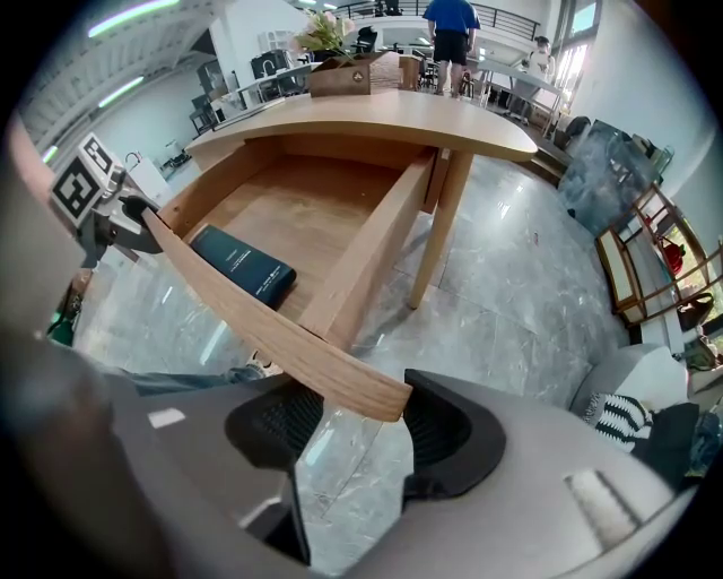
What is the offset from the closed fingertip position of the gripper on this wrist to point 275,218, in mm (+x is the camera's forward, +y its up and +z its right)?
(63, 127, -91)

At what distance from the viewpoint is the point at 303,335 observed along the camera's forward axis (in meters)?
0.07

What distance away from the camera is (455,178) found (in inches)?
7.51

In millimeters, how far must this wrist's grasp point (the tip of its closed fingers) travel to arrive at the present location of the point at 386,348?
376

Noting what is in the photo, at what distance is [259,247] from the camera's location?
0.508 feet

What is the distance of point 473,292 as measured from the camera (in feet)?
1.70

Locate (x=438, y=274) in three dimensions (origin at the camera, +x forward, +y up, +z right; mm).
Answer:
(553, 39, 258)

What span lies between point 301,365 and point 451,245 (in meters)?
0.68

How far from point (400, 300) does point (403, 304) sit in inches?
0.70

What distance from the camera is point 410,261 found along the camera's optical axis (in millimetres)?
579

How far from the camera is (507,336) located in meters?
0.44

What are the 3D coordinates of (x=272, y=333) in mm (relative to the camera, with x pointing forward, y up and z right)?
(68, -21, -40)

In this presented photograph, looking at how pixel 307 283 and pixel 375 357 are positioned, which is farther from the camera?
pixel 375 357

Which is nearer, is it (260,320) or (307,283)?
(260,320)

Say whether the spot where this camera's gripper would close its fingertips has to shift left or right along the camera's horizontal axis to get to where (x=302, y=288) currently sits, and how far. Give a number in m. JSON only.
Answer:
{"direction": "left", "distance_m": 0.042}

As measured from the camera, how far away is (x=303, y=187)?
0.19 metres

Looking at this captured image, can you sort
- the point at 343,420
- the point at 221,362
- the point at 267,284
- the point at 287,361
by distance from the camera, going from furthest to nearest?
the point at 221,362, the point at 343,420, the point at 267,284, the point at 287,361

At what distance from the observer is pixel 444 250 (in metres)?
0.60

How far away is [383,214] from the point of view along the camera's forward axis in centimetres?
10.7

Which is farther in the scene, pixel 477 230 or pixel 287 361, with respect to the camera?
pixel 477 230

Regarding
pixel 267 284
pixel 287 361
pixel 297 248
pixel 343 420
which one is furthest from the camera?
pixel 343 420

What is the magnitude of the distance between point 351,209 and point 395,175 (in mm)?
97

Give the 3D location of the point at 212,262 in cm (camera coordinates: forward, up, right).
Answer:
(13.3, 2.2, -14.6)

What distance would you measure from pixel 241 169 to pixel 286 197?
16.7 cm

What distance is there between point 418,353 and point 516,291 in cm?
45.7

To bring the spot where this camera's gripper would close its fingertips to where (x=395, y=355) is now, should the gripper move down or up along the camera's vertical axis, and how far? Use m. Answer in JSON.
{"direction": "down", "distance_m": 0.140}

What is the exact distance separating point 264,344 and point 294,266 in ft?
0.29
